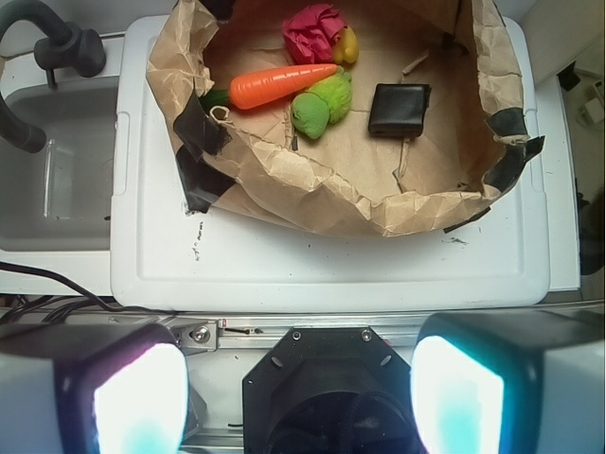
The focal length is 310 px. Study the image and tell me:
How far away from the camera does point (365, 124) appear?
0.282 meters

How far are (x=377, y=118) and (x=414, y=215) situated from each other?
0.117 m

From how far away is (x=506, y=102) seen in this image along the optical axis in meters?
0.189

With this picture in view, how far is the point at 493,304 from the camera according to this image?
27.5 cm

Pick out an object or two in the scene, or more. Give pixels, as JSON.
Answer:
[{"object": "white plastic lid", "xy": [311, 265]}, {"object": "grey sink basin", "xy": [57, 180]}]

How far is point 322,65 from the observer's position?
26.6 cm

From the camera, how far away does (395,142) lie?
11.04 inches

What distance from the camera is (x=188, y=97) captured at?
192mm

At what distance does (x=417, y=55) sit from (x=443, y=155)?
0.330 feet

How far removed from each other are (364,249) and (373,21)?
0.218 metres

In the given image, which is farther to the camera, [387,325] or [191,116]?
[387,325]

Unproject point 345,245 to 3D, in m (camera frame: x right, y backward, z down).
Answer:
(0.052, -0.282, 0.013)

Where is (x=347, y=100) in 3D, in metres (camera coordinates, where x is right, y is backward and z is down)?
(0.053, -0.272, -0.115)

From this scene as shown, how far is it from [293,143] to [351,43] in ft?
0.338

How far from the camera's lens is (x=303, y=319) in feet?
0.910

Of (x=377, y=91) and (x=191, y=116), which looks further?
(x=377, y=91)

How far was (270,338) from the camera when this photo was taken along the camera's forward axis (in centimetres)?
27.8
